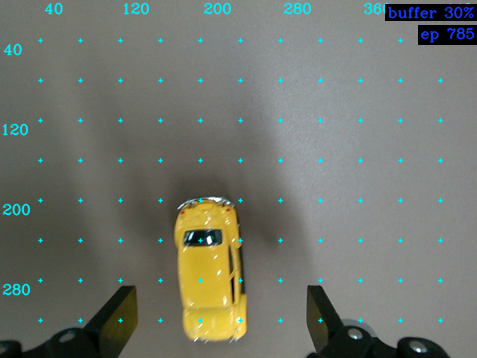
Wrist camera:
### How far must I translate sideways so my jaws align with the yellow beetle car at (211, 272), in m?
Left: 0.009 metres.

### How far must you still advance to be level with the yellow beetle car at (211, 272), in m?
0.028 metres.

